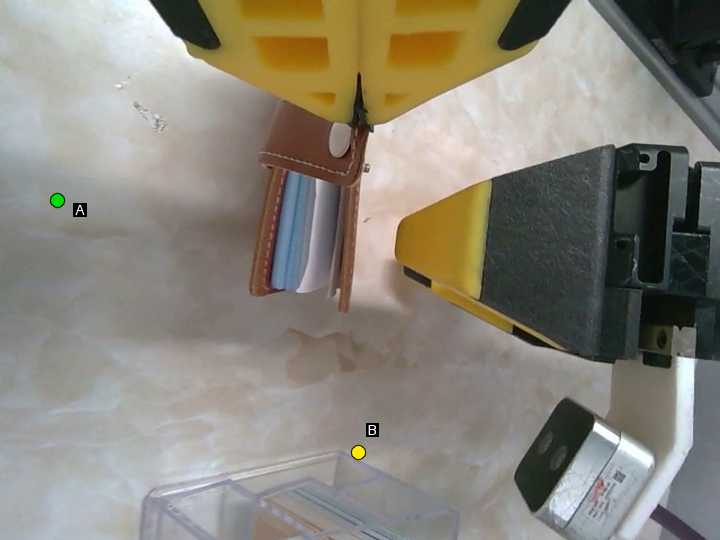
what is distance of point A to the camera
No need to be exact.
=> about 15 cm
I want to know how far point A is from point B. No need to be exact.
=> about 18 cm
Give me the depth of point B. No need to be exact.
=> about 24 cm
